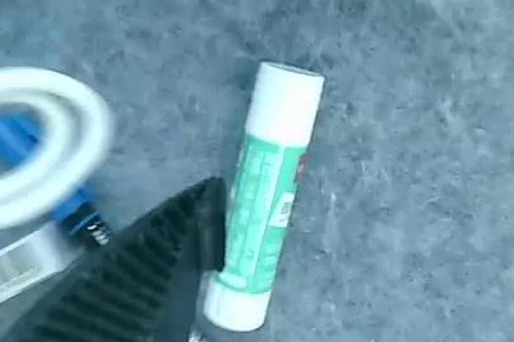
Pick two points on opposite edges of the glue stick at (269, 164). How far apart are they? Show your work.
Real size ≈ 8.3 cm
Endpoints: (230, 331), (293, 67)
Size in the image = √((293 − 230)² + (331 − 67)²) = 271 px
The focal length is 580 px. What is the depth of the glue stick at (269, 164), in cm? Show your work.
Depth = focal length × real size / size in the image = 580 × 8.3 / 271 = 17.8 cm
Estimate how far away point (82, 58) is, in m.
0.196
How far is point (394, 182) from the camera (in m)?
0.184
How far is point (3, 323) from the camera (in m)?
0.208
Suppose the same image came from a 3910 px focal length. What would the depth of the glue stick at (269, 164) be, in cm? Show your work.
Depth = focal length × real size / size in the image = 3910 × 8.3 / 271 = 119.8 cm
